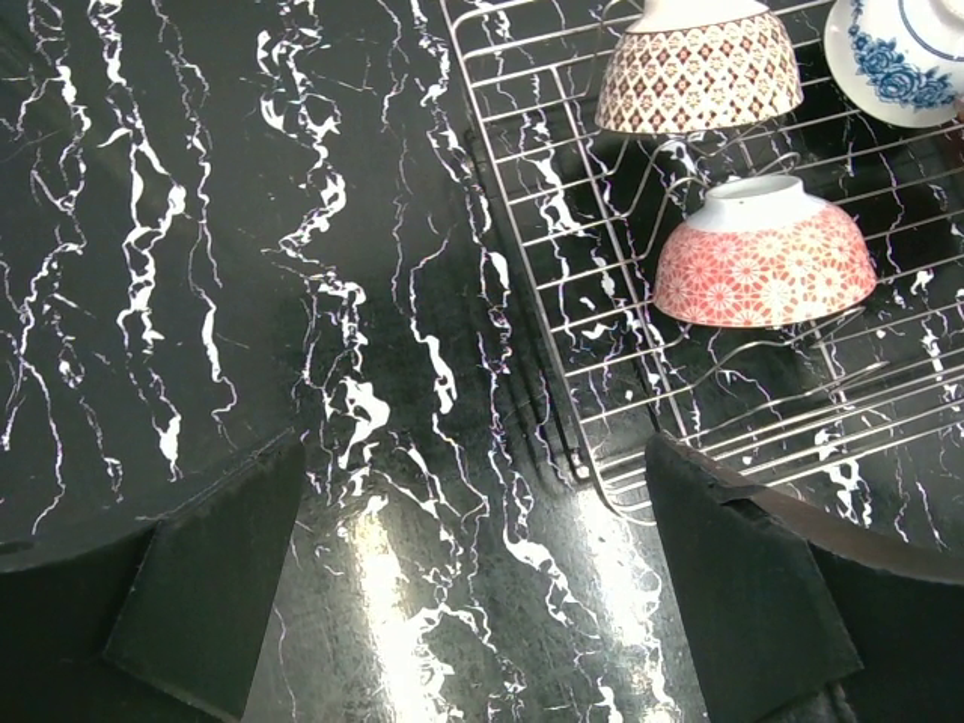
Seen through the back of a slide of this image, which side holds the blue-and-white floral bowl at (895,51), left or right?
Answer: left
Stitching this image onto the left end of a panorama, would the dish rack at (802,402) sit nearer the stitch line than the far edge?
Answer: yes
